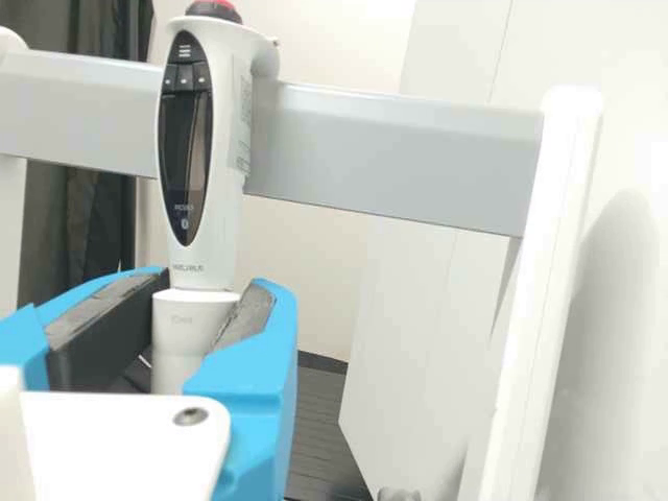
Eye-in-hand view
Which is closest to the camera between point (620, 421) and point (97, 267)? Tell me briefly.
It looks like point (620, 421) is nearer.
Estimate how far from the lens point (595, 286) is. I need it in millimeters. Tell me briefly.
Looks like 218 millimeters.
Any idea how far point (523, 249) is from point (620, 421) (millimeters)? Tell me briefly.
Best guess: 94 millimeters.
Guess how far point (523, 249) is from the lens. I need it in millimeters. Tell me briefly.
Estimated at 181 millimeters.
What's the depth of point (638, 485) in this frame (millimeters)? Tell me briefly.
Roughly 194 millimeters.
Range to point (539, 401) (millimeters)? Tell me briefly.
Estimated at 176 millimeters.
